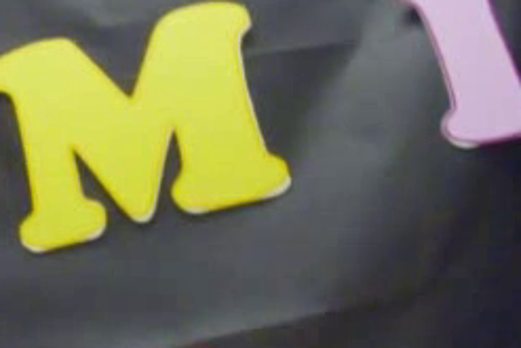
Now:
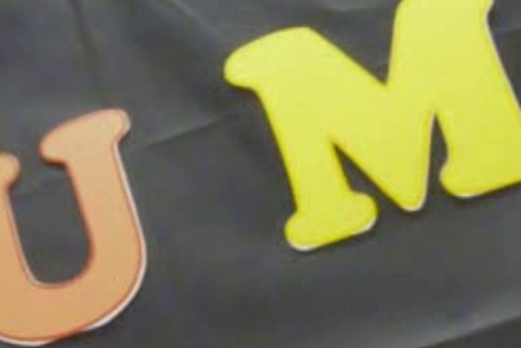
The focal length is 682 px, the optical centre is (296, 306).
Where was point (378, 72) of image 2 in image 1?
[126, 86]
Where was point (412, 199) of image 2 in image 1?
[142, 210]
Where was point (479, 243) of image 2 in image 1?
[206, 258]
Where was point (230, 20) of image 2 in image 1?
[3, 27]
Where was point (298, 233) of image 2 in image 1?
[31, 234]
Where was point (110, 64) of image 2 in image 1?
out of view
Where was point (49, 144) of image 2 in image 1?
out of view
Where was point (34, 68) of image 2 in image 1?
out of view
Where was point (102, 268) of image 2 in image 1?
out of view
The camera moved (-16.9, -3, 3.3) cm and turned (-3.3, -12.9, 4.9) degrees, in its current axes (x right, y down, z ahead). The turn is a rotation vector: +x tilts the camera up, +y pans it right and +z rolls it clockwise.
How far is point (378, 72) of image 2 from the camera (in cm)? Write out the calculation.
In image 1: (126, 86)
Lens distortion: too large to triangulate
Depth by eye ≈ 81.9 cm
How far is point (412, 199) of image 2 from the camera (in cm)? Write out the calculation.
In image 1: (142, 210)
Lens distortion: too large to triangulate
Depth by eye ≈ 83.5 cm
